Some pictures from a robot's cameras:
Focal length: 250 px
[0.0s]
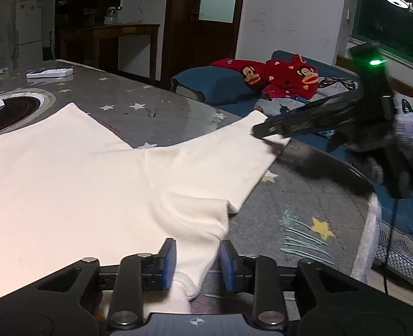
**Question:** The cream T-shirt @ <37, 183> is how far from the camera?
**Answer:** About 20 centimetres

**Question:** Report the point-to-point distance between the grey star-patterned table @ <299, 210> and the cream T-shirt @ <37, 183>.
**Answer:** About 25 centimetres

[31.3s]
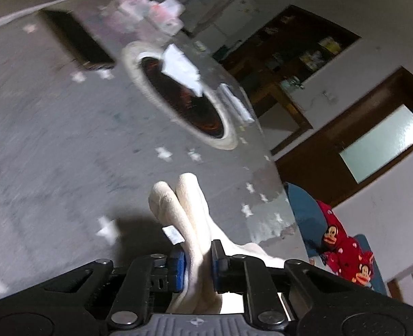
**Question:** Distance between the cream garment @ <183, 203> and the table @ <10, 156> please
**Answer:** About 14 centimetres

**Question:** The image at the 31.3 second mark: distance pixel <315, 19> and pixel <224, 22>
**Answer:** About 162 centimetres

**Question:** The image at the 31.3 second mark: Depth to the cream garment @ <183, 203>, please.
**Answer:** About 15 centimetres

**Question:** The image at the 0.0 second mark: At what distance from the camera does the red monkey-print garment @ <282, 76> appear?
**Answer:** About 142 centimetres

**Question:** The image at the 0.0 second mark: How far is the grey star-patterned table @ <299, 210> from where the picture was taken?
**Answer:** About 23 centimetres

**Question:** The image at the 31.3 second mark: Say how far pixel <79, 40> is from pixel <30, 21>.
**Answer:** About 9 centimetres

